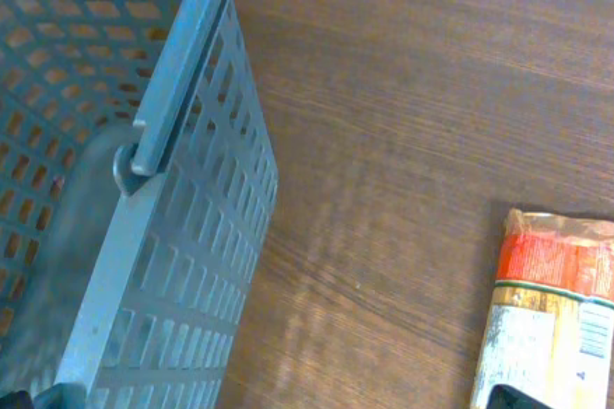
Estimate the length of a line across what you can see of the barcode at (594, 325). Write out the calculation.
Real span ≈ 3.4 cm
Endpoints: (590, 353), (598, 307)
Span in pixels = √((598 - 590)² + (353 - 307)²) = 47 px
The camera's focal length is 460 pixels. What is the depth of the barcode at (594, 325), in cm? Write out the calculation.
Distance from the camera = focal length · real span / span in pixels = 460 · 3.4 / 47 = 33.3 cm
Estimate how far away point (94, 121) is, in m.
0.494
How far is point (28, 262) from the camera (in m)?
0.463
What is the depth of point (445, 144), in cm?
42.9
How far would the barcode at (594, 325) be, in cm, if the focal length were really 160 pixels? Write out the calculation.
Distance from the camera = focal length · real span / span in pixels = 160 · 3.4 / 47 = 11.6 cm
